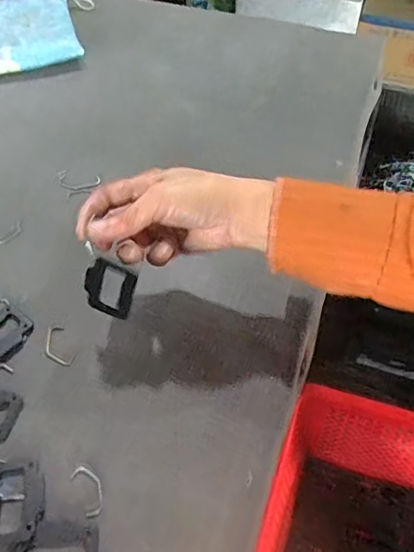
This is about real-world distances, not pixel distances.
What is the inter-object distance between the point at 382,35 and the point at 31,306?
151.3cm

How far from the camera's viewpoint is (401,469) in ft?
1.42

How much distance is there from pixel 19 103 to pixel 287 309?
39.5 centimetres

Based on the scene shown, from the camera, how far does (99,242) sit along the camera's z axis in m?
0.35

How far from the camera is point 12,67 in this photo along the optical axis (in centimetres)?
61.7

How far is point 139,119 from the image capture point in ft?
1.80

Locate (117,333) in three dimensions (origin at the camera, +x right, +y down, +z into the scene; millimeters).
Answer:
(-72, 46, 407)

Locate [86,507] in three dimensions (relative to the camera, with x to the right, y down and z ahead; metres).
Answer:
(-0.078, 0.151, 0.337)

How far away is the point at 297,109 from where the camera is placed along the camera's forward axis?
1.908ft

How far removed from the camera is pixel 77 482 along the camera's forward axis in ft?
1.13

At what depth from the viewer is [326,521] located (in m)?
0.43

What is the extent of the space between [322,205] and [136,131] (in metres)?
0.28

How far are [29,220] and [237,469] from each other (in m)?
0.30

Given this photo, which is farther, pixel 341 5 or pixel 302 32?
pixel 341 5

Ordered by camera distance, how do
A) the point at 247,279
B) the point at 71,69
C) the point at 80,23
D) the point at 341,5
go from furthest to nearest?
the point at 341,5 > the point at 80,23 > the point at 71,69 > the point at 247,279

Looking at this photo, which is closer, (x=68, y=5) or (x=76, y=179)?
(x=76, y=179)

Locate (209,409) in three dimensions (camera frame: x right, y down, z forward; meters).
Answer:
(0.002, 0.098, 0.373)

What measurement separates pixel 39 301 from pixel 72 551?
0.19m

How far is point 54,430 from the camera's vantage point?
0.36 metres

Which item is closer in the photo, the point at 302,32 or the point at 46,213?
the point at 46,213

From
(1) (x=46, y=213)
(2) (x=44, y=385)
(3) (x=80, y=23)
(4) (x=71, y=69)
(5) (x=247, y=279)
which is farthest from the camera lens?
(3) (x=80, y=23)

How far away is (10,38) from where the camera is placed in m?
0.63

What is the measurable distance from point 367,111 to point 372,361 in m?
0.33
